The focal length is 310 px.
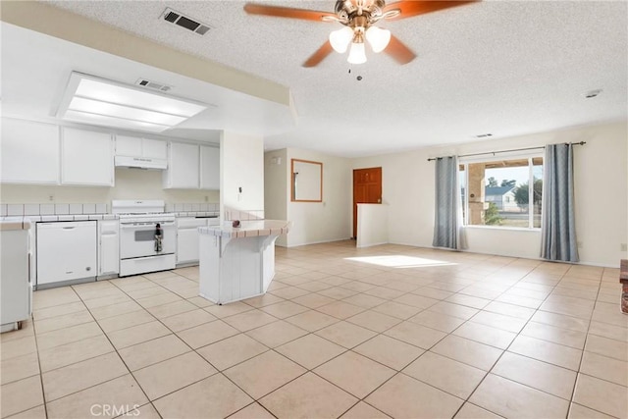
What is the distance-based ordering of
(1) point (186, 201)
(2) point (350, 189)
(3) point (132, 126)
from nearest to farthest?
(3) point (132, 126), (1) point (186, 201), (2) point (350, 189)

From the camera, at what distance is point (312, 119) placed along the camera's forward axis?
4656mm

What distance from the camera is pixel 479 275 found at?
4.46 meters

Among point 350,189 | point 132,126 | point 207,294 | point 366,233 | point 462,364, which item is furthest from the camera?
point 350,189

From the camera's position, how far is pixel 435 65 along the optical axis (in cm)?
284

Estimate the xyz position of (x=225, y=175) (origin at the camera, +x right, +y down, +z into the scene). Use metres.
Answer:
(-1.43, -0.55, 4.91)

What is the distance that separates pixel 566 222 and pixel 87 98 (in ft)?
23.2

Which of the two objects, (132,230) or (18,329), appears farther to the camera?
(132,230)

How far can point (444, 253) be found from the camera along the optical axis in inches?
251

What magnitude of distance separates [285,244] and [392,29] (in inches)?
218

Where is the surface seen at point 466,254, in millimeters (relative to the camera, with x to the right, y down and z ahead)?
(3117, 922, 6242)

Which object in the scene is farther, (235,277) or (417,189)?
(417,189)

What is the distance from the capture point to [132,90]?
9.69 ft

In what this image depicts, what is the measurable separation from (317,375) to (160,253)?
3656 mm

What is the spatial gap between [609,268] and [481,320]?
3859 mm

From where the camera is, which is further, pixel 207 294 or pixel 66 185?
pixel 66 185

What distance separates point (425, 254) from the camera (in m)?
6.25

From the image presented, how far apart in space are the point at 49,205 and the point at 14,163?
0.70 m

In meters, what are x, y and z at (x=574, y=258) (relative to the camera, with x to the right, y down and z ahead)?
(4.41, 0.83, 5.18)

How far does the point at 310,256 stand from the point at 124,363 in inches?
163

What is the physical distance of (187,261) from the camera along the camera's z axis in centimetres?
502

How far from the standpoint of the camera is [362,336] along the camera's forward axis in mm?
2432

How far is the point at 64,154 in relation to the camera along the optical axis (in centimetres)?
418
